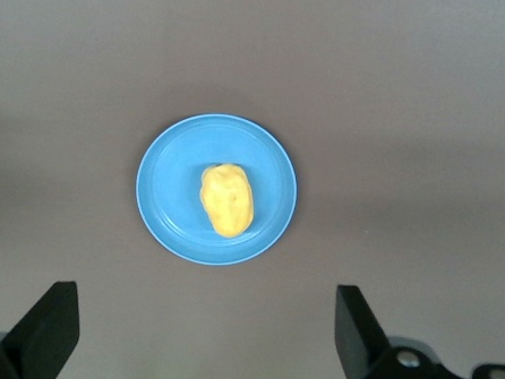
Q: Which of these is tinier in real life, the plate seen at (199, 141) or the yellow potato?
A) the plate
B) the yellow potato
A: B
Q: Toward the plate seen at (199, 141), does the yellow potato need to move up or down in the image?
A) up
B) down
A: A
